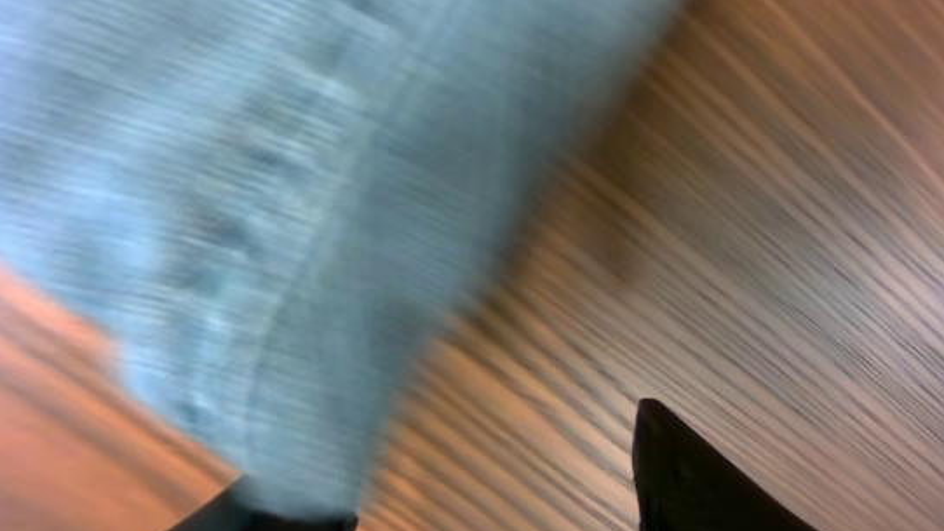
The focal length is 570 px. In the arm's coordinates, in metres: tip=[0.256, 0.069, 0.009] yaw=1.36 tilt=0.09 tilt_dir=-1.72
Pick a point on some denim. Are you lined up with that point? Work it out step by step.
Denim: pixel (274, 98)
Going straight down, the gripper lands at: (506, 342)
Gap right in the picture ≈ -0.039 m
Gap up in the picture ≈ 0.050 m
Picture right, in the arm's axes = (cos(yaw), sin(yaw)) = (cos(1.36), sin(1.36)) = (0.209, 0.978)
Picture up, in the arm's axes = (-sin(yaw), cos(yaw)) = (-0.978, 0.209)
Move = gap right · picture right + gap up · picture up = -0.039 · (0.209, 0.978) + 0.050 · (-0.978, 0.209) = (-0.057, -0.028) m
Target = tip + move = (0.256, 0.069) + (-0.057, -0.028) = (0.199, 0.041) m
Length of the move = √((-0.057)² + (-0.028)²) = 0.064 m
Lined up (within 0.02 m)? 0.064 ≥ 0.02, so no
